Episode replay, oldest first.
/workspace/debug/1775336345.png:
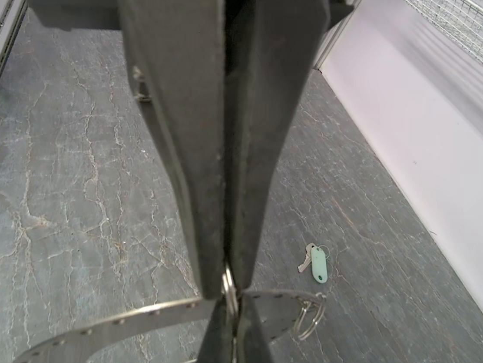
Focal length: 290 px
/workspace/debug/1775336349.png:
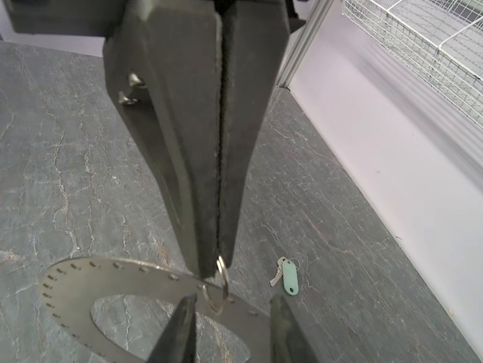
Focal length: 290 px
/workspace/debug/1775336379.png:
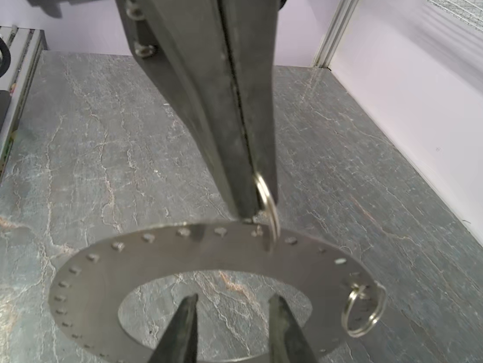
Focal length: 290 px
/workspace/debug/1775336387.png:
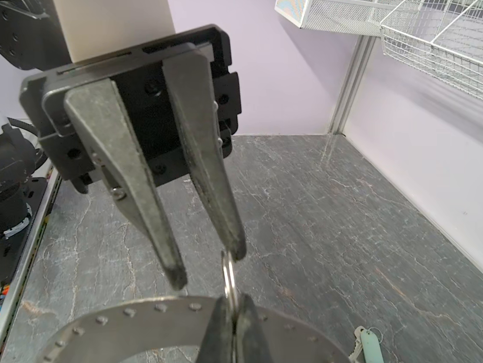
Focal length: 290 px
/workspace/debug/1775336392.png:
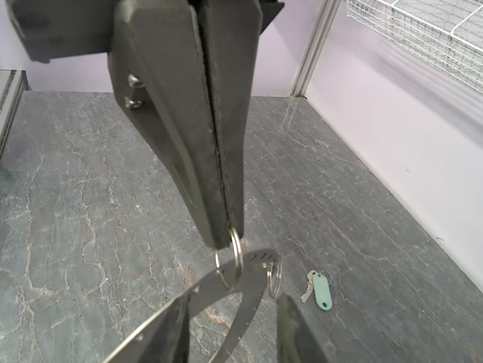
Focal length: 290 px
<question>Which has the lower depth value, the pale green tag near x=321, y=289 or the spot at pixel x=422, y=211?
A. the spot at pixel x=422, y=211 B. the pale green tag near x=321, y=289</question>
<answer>B</answer>
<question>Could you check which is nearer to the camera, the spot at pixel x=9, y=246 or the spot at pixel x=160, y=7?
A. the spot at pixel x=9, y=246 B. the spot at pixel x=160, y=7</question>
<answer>B</answer>
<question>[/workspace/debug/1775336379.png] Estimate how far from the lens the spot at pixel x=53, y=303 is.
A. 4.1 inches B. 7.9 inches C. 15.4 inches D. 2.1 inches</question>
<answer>A</answer>
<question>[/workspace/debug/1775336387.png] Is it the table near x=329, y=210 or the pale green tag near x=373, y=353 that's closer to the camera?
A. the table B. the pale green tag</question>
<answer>B</answer>
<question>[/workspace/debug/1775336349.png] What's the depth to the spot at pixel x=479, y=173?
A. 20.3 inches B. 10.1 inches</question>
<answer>A</answer>
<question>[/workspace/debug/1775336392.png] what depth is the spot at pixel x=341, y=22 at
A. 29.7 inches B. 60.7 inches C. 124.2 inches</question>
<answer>A</answer>
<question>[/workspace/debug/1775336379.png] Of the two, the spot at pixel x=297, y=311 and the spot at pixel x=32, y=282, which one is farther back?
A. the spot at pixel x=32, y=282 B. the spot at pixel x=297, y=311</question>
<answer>B</answer>
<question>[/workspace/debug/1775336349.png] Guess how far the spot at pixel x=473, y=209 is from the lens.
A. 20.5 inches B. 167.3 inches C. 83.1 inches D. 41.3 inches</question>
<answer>A</answer>
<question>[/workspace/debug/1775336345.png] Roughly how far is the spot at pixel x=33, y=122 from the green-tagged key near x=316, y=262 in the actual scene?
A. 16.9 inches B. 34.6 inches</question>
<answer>A</answer>
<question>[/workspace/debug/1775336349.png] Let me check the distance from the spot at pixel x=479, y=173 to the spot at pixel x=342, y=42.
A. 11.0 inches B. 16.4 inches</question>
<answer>B</answer>
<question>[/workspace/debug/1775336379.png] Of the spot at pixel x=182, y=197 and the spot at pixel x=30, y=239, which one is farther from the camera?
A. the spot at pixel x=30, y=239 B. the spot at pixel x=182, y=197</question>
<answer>B</answer>
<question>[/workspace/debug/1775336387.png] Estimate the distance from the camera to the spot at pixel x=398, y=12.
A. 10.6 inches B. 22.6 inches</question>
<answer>B</answer>
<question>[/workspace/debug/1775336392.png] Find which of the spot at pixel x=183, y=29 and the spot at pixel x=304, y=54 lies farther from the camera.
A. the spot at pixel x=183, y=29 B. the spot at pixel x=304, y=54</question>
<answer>B</answer>
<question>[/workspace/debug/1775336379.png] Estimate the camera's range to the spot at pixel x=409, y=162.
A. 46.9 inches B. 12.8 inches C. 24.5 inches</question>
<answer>C</answer>
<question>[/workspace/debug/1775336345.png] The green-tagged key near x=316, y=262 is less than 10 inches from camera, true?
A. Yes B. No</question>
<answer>B</answer>
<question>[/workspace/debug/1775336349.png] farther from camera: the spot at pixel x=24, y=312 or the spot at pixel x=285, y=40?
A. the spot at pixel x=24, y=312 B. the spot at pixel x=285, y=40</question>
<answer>A</answer>
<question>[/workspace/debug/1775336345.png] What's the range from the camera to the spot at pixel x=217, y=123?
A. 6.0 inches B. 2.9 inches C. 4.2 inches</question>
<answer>B</answer>
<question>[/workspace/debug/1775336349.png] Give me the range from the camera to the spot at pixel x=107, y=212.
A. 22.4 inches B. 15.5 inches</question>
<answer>B</answer>
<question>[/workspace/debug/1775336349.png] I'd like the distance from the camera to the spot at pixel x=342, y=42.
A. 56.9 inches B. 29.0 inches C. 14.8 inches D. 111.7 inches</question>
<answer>B</answer>
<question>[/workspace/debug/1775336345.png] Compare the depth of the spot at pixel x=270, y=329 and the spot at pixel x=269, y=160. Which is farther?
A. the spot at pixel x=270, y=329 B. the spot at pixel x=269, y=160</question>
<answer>A</answer>
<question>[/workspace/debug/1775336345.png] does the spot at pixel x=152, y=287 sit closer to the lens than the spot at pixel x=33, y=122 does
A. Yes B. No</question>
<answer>A</answer>
